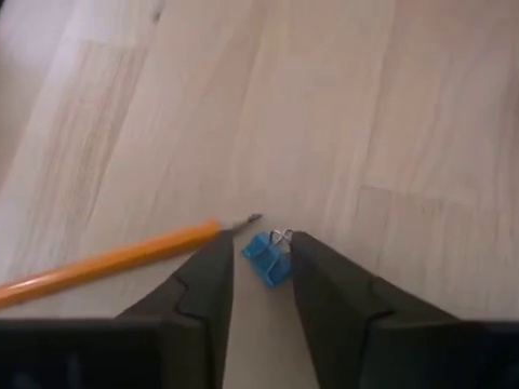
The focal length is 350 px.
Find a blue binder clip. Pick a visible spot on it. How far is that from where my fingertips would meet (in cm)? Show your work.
Where the fingertips would meet: at (265, 252), depth ≈ 10.9 cm
Blue binder clip: at (264, 257), depth ≈ 11.1 cm
Forward = object depth − fingertip depth = 11.1 − 10.9 = 0.2 cm
Right of the fingertips ≈ 0.0 cm
Down from the fingertips ≈ 0.2 cm
Total distance = √(forward² + right² + down²) = √(0.2² + 0.0² + 0.2²) = 0.3 cm
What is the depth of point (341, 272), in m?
0.08
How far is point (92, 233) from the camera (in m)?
0.13
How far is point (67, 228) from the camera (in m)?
0.13
